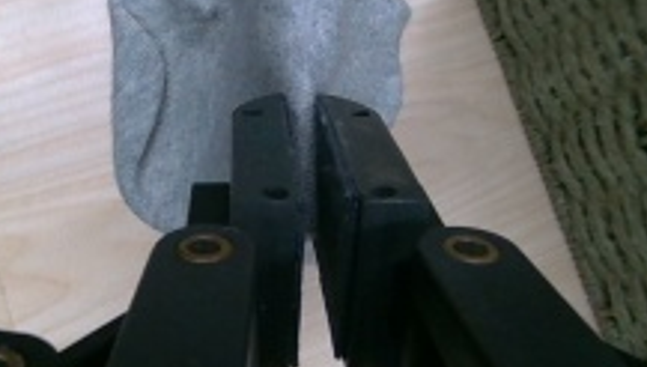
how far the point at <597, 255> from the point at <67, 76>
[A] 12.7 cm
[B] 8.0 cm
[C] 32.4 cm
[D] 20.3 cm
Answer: [D]
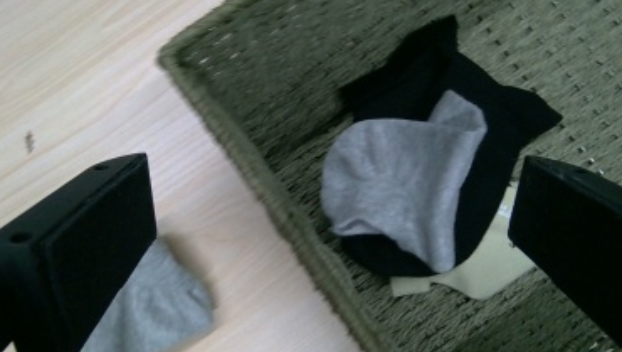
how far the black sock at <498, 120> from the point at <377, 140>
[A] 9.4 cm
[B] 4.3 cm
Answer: [A]
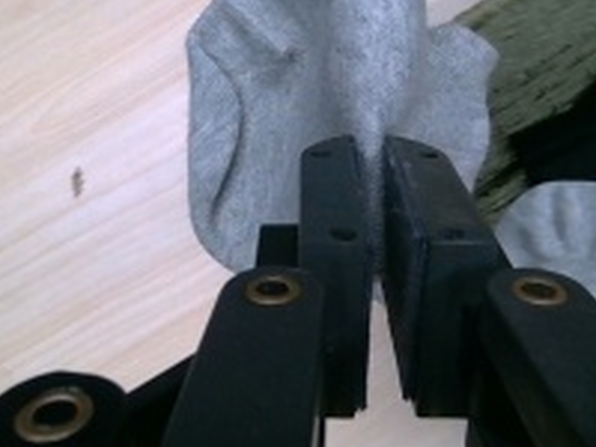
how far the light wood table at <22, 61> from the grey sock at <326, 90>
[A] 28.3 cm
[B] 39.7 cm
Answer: [A]
